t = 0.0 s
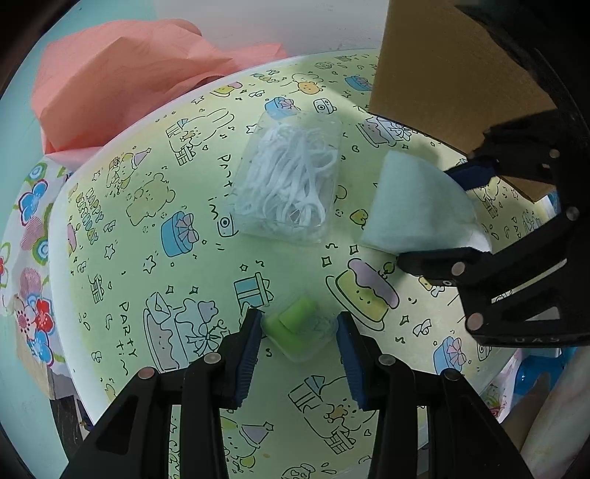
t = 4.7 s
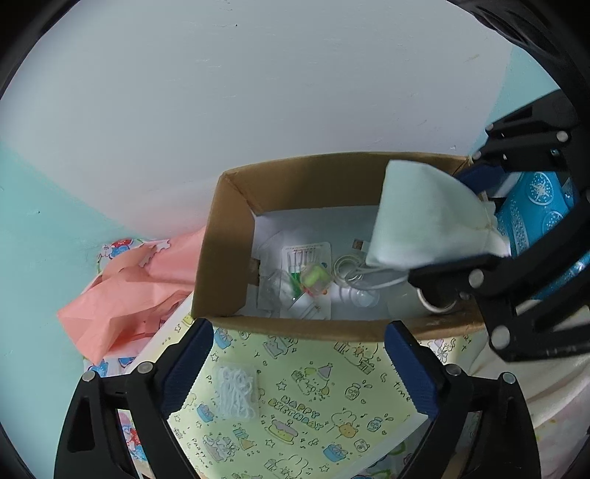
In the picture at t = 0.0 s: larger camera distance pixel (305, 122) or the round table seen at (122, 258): pixel (305, 122)
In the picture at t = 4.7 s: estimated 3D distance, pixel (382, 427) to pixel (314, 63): 43.6cm
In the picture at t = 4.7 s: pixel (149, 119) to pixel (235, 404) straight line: 40.4cm
